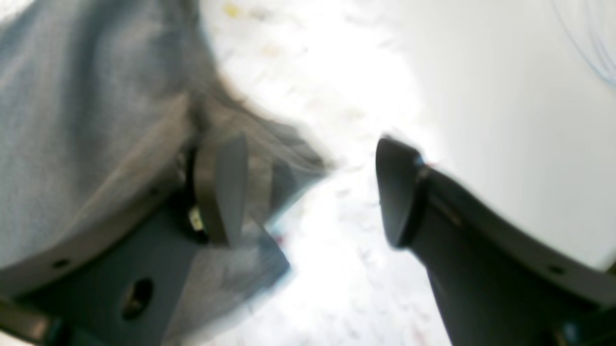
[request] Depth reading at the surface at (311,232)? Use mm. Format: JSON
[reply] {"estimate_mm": 224}
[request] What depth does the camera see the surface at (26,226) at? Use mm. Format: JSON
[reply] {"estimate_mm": 174}
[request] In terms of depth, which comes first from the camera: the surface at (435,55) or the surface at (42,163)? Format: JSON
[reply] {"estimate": "surface at (42,163)"}
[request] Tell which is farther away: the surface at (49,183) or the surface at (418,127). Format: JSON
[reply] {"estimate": "surface at (418,127)"}
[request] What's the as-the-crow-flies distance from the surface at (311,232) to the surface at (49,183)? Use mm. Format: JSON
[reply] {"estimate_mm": 189}
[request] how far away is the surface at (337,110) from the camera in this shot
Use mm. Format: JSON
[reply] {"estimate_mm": 223}
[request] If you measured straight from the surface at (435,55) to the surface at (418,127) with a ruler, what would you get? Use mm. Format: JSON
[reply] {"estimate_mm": 65}
